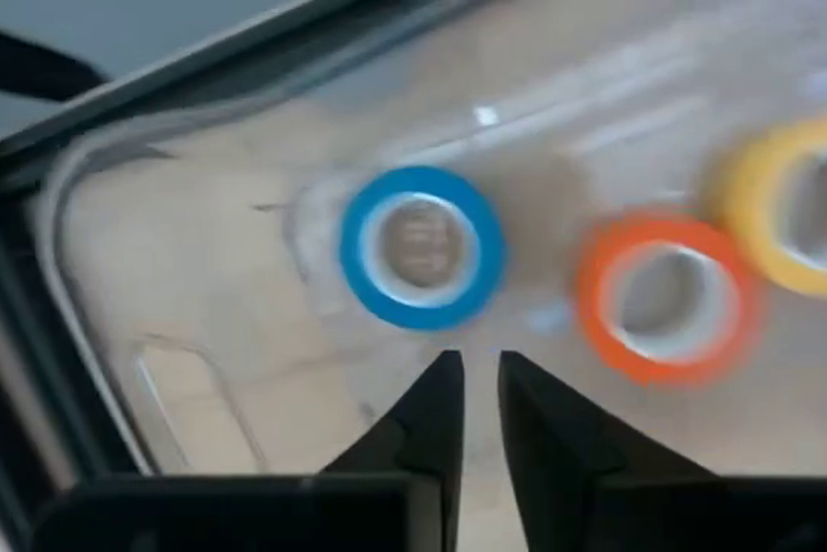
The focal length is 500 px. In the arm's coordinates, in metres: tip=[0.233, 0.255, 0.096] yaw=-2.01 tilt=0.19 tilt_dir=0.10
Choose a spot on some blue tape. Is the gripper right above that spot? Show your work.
Blue tape: pixel (423, 249)
Going straight down, the gripper lands at: (479, 297)
Gap right in the image ≈ -0.024 m
Gap up in the image ≈ 0.013 m
Image right, in the arm's axes = (cos(yaw), sin(yaw)) = (cos(-2.01), sin(-2.01)) = (-0.425, -0.905)
Image up, in the arm's axes = (-sin(yaw), cos(yaw)) = (0.905, -0.425)
Move = gap right · image right + gap up · image up = -0.024 · (-0.425, -0.905) + 0.013 · (0.905, -0.425) = (0.022, 0.016) m
Goal = tip + move = (0.233, 0.255) + (0.022, 0.016) = (0.255, 0.271) m
Length of the move = √(0.022² + 0.016²) = 0.027 m
Lined up (within 0.02 m)? 0.027 ≥ 0.02, so no
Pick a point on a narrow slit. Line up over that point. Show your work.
Narrow slit: pixel (477, 381)
Going straight down, the gripper lands at: (479, 297)
Gap right in the image ≈ -0.001 m
Gap up in the image ≈ -0.046 m
Image right, in the arm's axes = (cos(yaw), sin(yaw)) = (cos(-2.01), sin(-2.01)) = (-0.425, -0.905)
Image up, in the arm's axes = (-sin(yaw), cos(yaw)) = (0.905, -0.425)
Move = gap right · image right + gap up · image up = -0.001 · (-0.425, -0.905) + (-0.046) · (0.905, -0.425) = (-0.041, 0.020) m
Goal = tip + move = (0.233, 0.255) + (-0.041, 0.020) = (0.192, 0.275) m
Length of the move = √((-0.041)² + 0.020²) = 0.046 m
Lined up before moving (within 0.02 m)? 0.046 ≥ 0.02, so no
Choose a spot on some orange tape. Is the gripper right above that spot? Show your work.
Orange tape: pixel (665, 296)
Going straight down, the gripper lands at: (479, 297)
Gap right in the image ≈ 0.071 m
Gap up in the image ≈ -0.002 m
Image right, in the arm's axes = (cos(yaw), sin(yaw)) = (cos(-2.01), sin(-2.01)) = (-0.425, -0.905)
Image up, in the arm's axes = (-sin(yaw), cos(yaw)) = (0.905, -0.425)
Move = gap right · image right + gap up · image up = 0.071 · (-0.425, -0.905) + (-0.002) · (0.905, -0.425) = (-0.032, -0.063) m
Goal = tip + move = (0.233, 0.255) + (-0.032, -0.063) = (0.201, 0.192) m
Length of the move = √((-0.032)² + (-0.063)²) = 0.071 m
Lined up (within 0.02 m)? 0.071 ≥ 0.02, so no
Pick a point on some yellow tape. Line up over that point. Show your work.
Yellow tape: pixel (818, 201)
Going straight down, the gripper lands at: (479, 297)
Gap right in the image ≈ 0.116 m
Gap up in the image ≈ 0.033 m
Image right, in the arm's axes = (cos(yaw), sin(yaw)) = (cos(-2.01), sin(-2.01)) = (-0.425, -0.905)
Image up, in the arm's axes = (-sin(yaw), cos(yaw)) = (0.905, -0.425)
Move = gap right · image right + gap up · image up = 0.116 · (-0.425, -0.905) + 0.033 · (0.905, -0.425) = (-0.019, -0.119) m
Goal = tip + move = (0.233, 0.255) + (-0.019, -0.119) = (0.214, 0.136) m
Length of the move = √((-0.019)² + (-0.119)²) = 0.121 m
Lined up before moving (within 0.02 m)? 0.121 ≥ 0.02, so no
